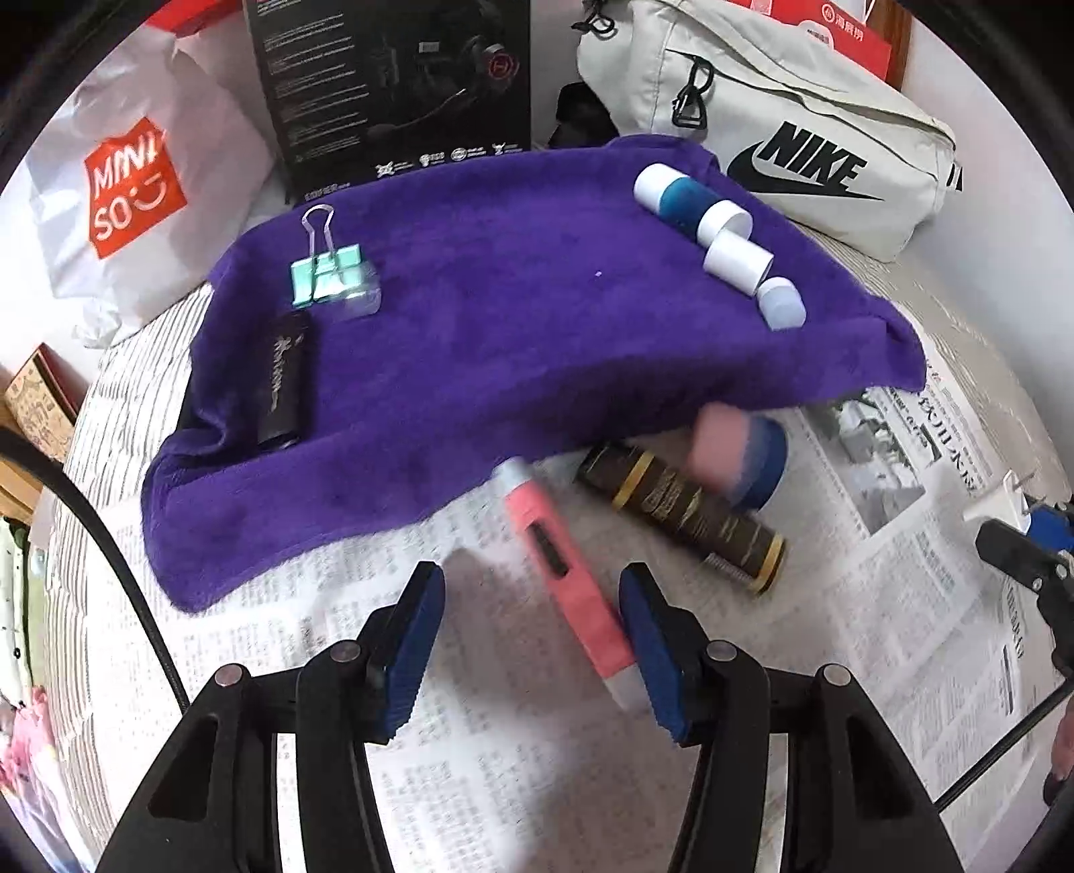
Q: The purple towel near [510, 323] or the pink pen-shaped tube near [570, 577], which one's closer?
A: pink pen-shaped tube
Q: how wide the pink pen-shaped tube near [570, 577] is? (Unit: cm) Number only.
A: 1.3
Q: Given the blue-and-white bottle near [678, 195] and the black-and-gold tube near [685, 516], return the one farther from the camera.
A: blue-and-white bottle
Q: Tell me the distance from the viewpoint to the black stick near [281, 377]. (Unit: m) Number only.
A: 0.154
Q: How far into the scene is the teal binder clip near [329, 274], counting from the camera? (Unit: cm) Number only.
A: 18.7
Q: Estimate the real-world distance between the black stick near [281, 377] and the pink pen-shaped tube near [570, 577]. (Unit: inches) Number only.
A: 5.7
